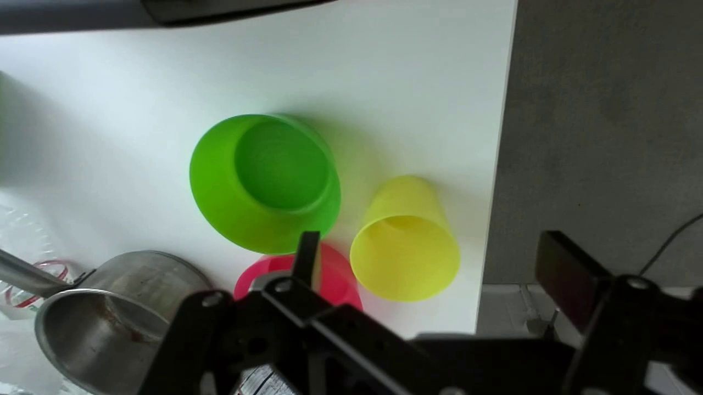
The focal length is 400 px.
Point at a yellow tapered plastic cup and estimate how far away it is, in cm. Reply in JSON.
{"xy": [407, 260], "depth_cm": 32.8}
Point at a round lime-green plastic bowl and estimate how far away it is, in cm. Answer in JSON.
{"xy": [283, 164], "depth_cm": 34.9}
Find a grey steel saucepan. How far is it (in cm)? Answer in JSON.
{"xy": [148, 280], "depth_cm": 36.0}
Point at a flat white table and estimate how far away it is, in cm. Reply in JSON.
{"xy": [428, 110], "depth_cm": 31.3}
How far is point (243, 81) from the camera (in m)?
0.320
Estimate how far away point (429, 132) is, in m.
0.321
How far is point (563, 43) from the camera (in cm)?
97.4
